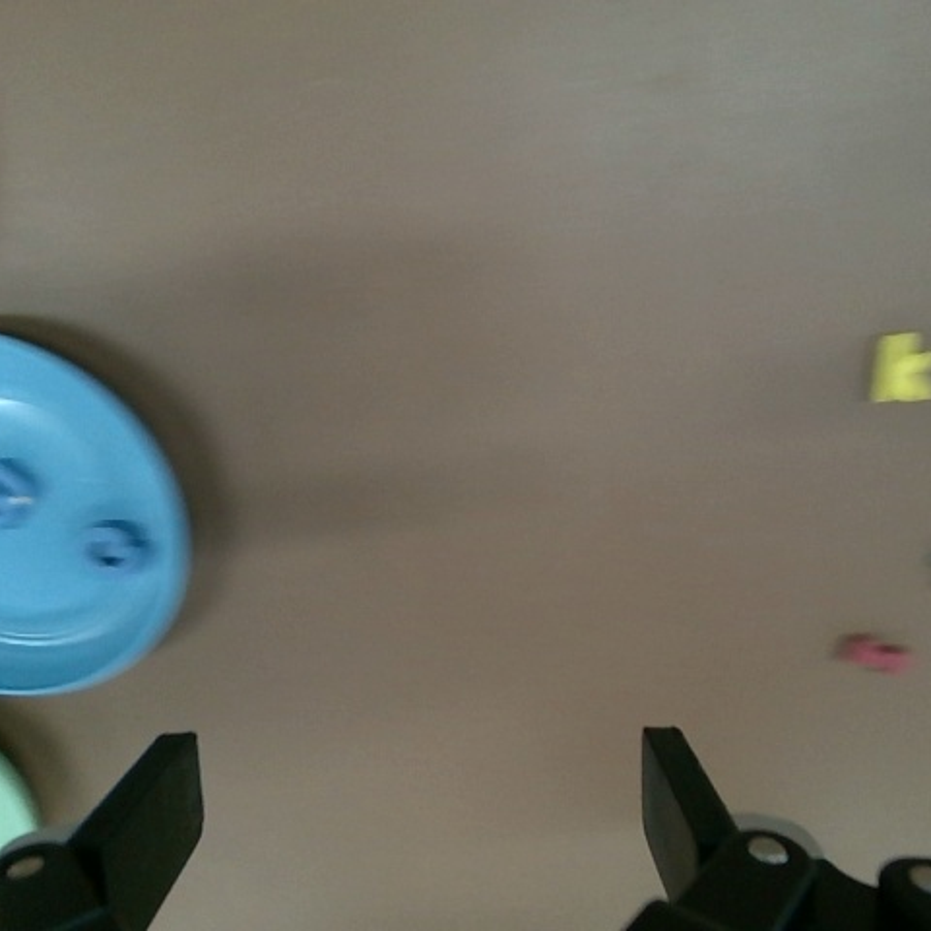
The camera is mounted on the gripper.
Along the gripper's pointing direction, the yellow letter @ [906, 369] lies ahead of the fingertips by 202 mm.
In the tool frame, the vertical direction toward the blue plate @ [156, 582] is down.
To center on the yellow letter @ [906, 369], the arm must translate right.
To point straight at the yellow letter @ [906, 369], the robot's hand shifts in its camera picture up.
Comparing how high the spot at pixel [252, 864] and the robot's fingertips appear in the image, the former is lower.
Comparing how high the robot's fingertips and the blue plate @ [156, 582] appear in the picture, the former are lower.
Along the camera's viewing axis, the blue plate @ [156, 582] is 388 mm out.
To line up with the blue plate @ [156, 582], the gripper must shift left.
